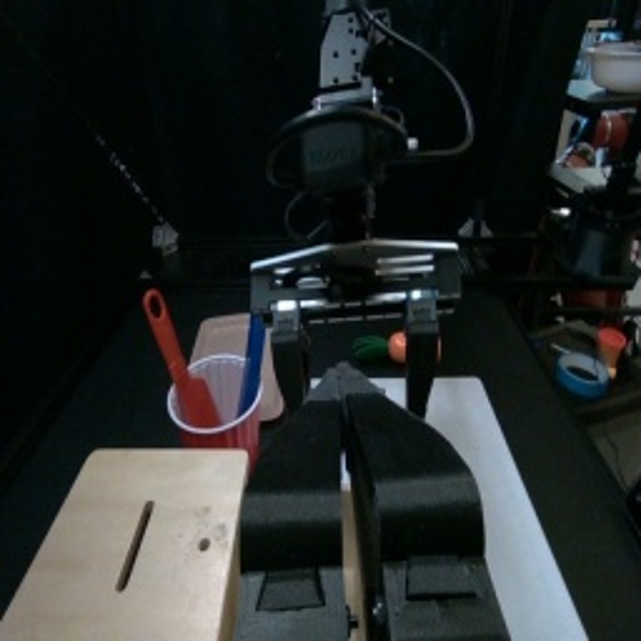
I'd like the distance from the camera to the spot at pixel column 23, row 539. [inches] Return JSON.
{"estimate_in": 16.2}
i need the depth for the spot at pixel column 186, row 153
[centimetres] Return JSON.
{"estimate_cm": 87.7}
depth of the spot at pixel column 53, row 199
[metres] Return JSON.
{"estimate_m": 0.591}
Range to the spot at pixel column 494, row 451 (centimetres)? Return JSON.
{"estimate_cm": 45.5}
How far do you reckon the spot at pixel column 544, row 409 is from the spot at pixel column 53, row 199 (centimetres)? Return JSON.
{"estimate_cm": 74.7}
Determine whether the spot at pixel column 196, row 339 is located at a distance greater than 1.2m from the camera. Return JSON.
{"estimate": false}
